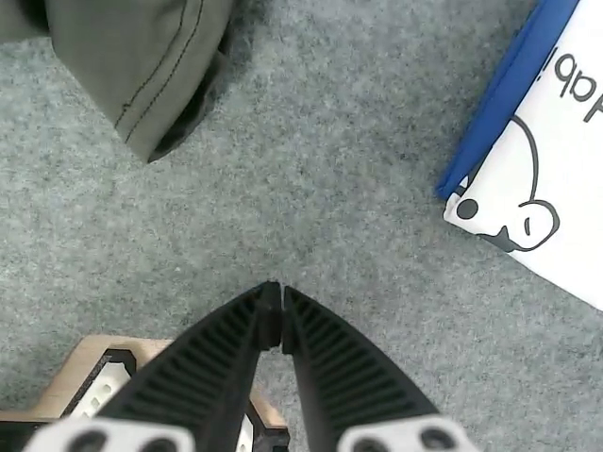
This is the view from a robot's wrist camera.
Query: Can you tell me which is farther away, the point at (x=257, y=24) or the point at (x=41, y=404)?
Result: the point at (x=41, y=404)
Query: Depth estimate for the point at (x=456, y=419), please. A rough figure will do.
Result: 11 in
Query: How far is the point at (x=345, y=66) away from the point at (x=226, y=339)? A rough figure will do.
Result: 6 in
Query: Find the real distance, not the image one, between the point at (x=286, y=29) and the point at (x=527, y=94). A rough figure will do.
Result: 5 in
Query: Where along the depth axis is the point at (x=286, y=29), counting from the camera? A rough figure will do.
Result: 8 in
Query: Distance from camera: which is greater, the point at (x=226, y=339) or the point at (x=345, y=66)?
Result: the point at (x=345, y=66)
Query: Is the point at (x=527, y=94) less than 4.5 in from the camera? Yes or no?
Result: no
